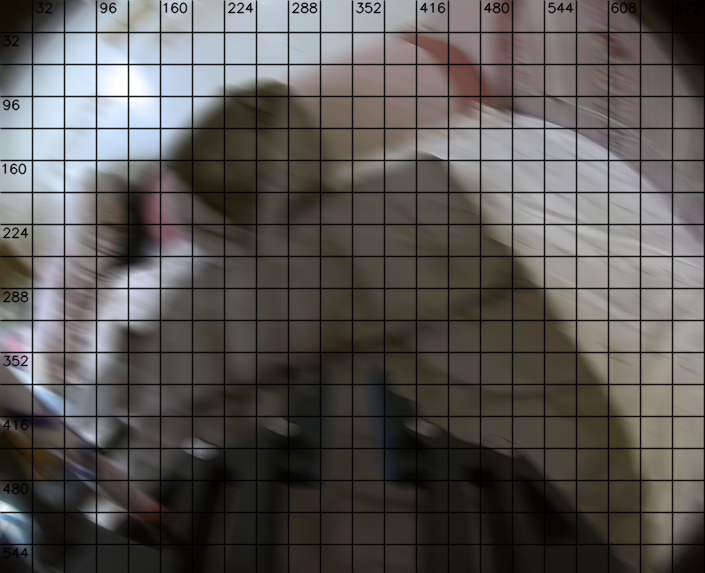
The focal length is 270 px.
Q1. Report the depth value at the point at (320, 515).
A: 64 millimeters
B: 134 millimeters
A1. B: 134 millimeters

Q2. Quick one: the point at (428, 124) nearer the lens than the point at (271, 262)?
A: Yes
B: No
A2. B: No

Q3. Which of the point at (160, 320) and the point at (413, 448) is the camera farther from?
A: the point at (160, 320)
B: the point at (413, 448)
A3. A: the point at (160, 320)

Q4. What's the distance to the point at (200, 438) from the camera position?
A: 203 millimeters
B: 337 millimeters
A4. A: 203 millimeters

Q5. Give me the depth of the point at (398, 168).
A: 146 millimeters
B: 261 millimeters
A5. B: 261 millimeters

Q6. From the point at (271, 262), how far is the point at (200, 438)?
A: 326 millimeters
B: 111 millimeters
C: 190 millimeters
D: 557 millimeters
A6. C: 190 millimeters

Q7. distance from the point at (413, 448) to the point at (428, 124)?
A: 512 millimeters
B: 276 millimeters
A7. A: 512 millimeters

